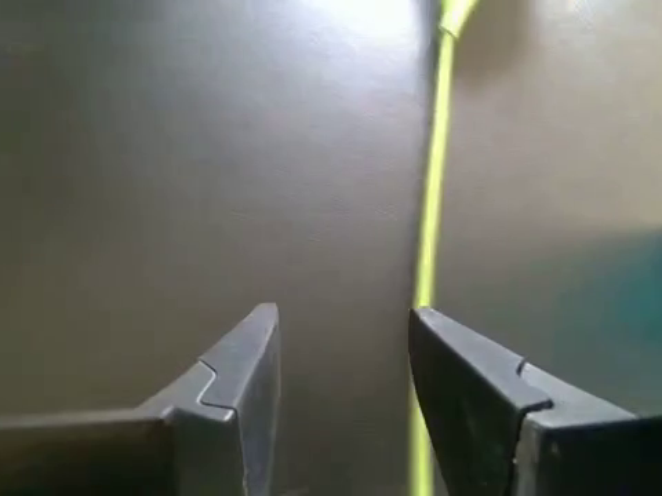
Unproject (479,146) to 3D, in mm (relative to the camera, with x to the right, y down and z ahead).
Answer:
(57, -39, 174)

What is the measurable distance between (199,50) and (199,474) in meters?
0.178

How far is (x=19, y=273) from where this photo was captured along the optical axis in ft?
0.452

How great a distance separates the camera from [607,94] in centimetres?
19.2

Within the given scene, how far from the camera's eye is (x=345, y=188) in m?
0.161

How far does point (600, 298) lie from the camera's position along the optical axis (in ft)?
0.498

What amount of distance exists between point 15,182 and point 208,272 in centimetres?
7.7

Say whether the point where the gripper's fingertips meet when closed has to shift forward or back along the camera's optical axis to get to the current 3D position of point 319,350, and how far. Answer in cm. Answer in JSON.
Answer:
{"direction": "forward", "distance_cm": 2.7}

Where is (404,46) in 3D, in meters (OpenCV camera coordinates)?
(0.032, -0.087, 0.193)

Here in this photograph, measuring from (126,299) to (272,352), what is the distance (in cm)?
7.5

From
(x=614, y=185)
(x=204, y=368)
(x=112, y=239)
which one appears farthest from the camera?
(x=614, y=185)

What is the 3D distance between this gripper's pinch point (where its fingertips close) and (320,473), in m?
0.046

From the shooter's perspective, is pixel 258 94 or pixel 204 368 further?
pixel 258 94

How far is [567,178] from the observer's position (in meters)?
0.171

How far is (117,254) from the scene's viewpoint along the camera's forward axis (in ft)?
0.470

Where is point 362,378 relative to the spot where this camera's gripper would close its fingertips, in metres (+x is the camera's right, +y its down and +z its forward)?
(0.002, 0.020, 0.025)

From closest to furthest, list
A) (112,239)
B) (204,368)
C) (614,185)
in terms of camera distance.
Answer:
(204,368)
(112,239)
(614,185)

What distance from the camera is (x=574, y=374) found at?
14.0cm

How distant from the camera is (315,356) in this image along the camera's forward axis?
13.5 cm

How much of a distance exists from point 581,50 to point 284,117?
139 millimetres

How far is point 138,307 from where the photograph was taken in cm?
13.7

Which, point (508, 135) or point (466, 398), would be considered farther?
point (508, 135)

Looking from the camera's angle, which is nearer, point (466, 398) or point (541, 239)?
point (466, 398)

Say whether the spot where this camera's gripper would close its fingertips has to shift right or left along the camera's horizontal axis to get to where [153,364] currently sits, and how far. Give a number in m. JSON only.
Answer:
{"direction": "left", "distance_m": 0.060}

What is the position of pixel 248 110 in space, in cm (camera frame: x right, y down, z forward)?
(-3.2, -5.3, 17.2)

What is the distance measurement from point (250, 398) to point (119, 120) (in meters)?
0.138

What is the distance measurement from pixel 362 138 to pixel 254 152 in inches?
1.61
